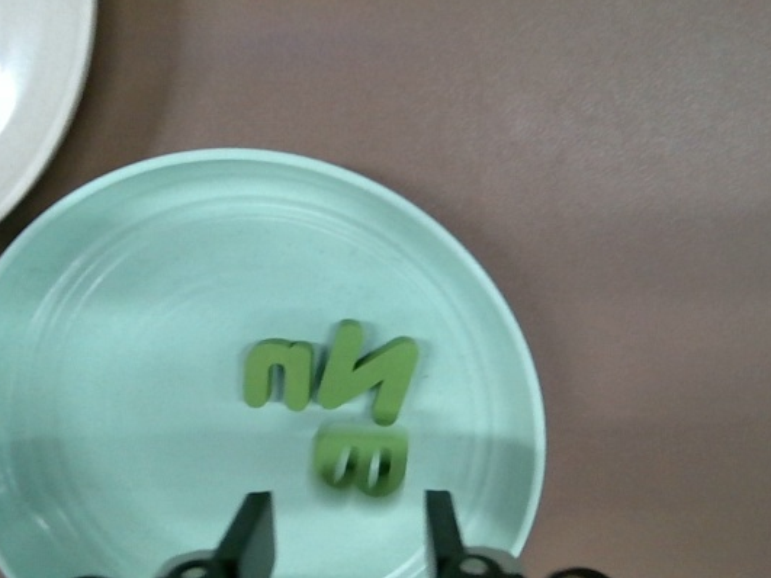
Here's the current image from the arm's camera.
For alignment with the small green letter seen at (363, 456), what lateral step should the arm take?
Right by 0.004 metres.
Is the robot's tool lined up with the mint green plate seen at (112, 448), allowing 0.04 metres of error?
No.
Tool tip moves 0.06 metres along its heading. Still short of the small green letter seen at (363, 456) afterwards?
No.
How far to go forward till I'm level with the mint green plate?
0.052 metres.
